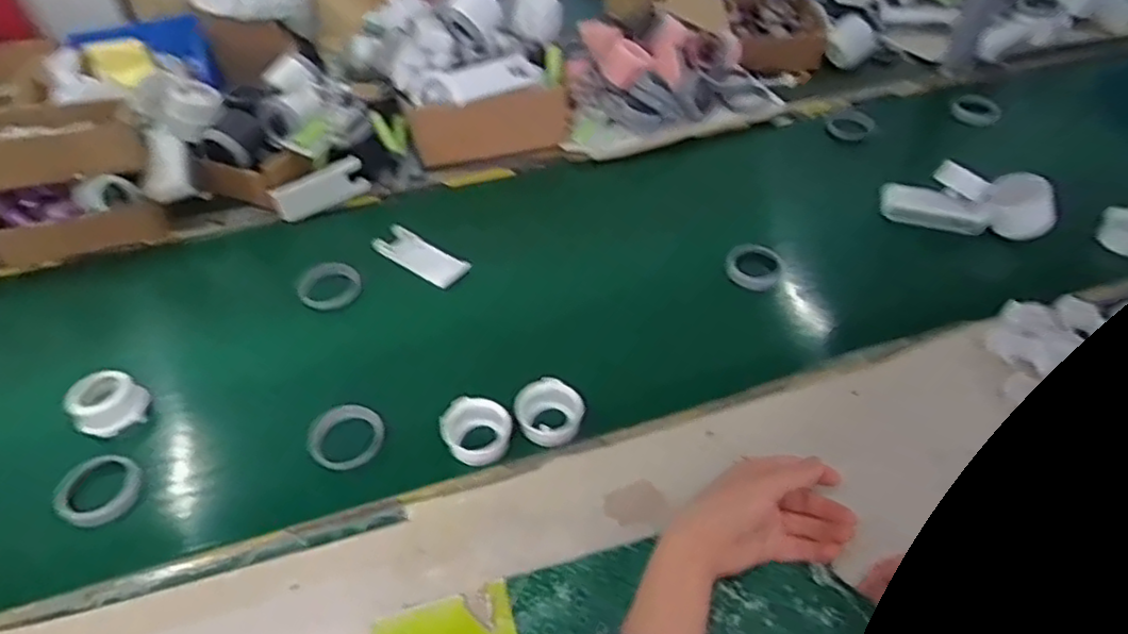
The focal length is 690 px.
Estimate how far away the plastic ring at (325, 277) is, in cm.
73.0
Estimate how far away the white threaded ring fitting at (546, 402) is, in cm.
60.5
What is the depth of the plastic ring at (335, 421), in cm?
59.7
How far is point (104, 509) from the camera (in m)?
0.55
